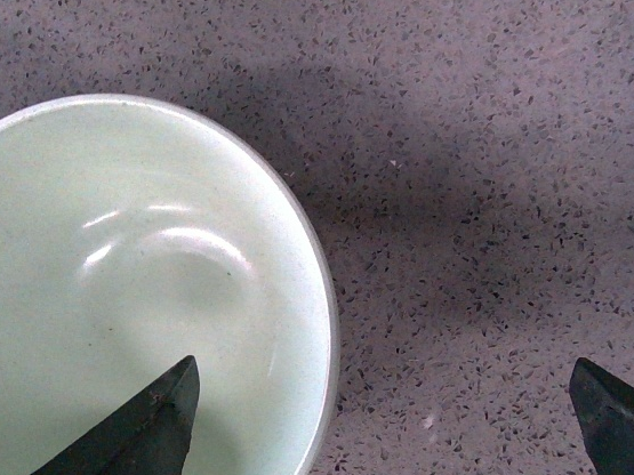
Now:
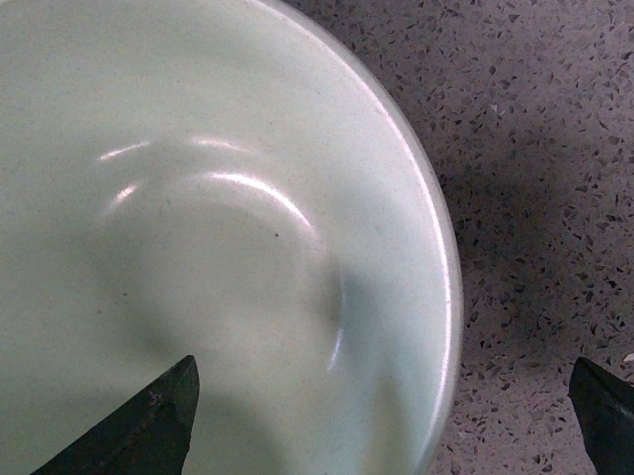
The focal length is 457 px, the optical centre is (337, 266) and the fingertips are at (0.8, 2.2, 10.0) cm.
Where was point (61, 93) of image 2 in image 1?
[54, 178]
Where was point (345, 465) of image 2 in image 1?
[284, 451]
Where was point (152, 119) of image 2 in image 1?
[124, 192]
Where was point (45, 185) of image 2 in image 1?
[43, 247]
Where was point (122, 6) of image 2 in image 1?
[96, 119]
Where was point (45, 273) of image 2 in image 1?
[45, 316]
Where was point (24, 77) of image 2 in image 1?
[26, 170]
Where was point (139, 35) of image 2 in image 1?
[109, 138]
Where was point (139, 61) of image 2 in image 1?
[111, 153]
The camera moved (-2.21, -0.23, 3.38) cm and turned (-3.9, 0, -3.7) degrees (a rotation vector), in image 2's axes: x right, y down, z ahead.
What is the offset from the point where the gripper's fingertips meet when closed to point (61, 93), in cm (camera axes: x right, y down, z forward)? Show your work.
Same point in image 1: (54, 178)
Lens distortion: small
With the camera's turn undone = (54, 178) rotated by (3.9, 0, 3.7) degrees = (57, 127)
Shift in y = 127 - 93 = 34 px
Pixels from centre = 127 - 266 = -139 px
Depth = (focal length * move down - pixels from centre * move ahead) / shift = (457 * (-0.23) - (-139) * 3.38) / 34 = (-105.11 - (-469.82)) / 34 = 364.71 / 34 = 10.7 cm
Right of the camera = (x - centre x) * depth / focal length = (61 - 337) * 10.7 / 457 = -6.5 cm
Down from the camera = (y - centre y) * depth / focal length = (93 - 266) * 10.7 / 457 = -4.1 cm
From the fingertips = (right, down, depth) - fingertips = (-6.5, -4.1, 10.7) - (0.8, 2.2, 10.0) = (-7.3, -6.3, 0.7) cm
Would the fingertips close on that exact spot? no
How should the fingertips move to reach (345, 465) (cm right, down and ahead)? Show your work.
Same point in image 1: (284, 451)
Lens distortion: small
With the camera's turn undone = (284, 451) rotated by (3.9, 0, 3.7) degrees = (275, 412)
Shift in x = 275 - 345 = -70 px
Pixels from centre = 275 - 337 = -62 px
Depth = (focal length * move right - pixels from centre * move ahead) / shift = (457 * (-2.21) - (-62) * 3.38) / (-70) = (-1009.97 - (-209.56)) / (-70) = -800.41 / (-70) = 11.4 cm
Right of the camera = (x - centre x) * depth / focal length = (345 - 337) * 11.4 / 457 = 0.2 cm
Down from the camera = (y - centre y) * depth / focal length = (465 - 266) * 11.4 / 457 = 5.0 cm
From the fingertips = (right, down, depth) - fingertips = (0.2, 5.0, 11.4) - (0.8, 2.2, 10.0) = (-0.6, 2.8, 1.4) cm
Would the fingertips close on that exact spot? no
